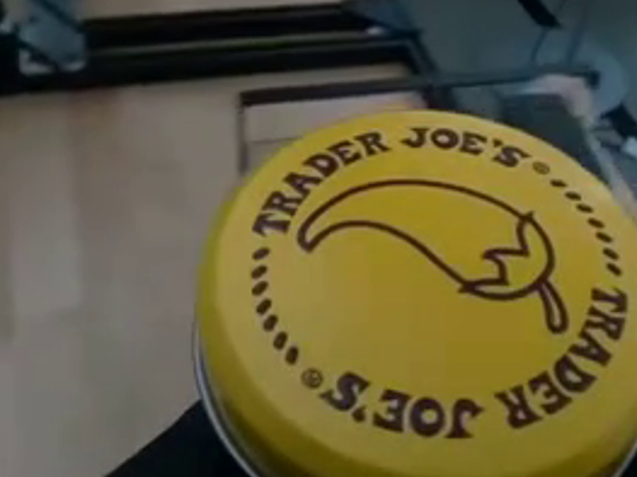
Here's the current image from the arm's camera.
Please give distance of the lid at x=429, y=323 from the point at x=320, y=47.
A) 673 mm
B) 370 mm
A
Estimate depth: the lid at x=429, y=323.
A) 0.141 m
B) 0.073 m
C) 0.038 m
B
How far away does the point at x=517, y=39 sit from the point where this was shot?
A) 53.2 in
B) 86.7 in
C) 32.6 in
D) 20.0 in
B
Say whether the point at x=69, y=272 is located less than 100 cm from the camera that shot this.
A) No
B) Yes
B
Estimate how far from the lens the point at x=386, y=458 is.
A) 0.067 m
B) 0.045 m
A
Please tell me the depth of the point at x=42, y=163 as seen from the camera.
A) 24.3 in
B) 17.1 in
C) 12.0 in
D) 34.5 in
A
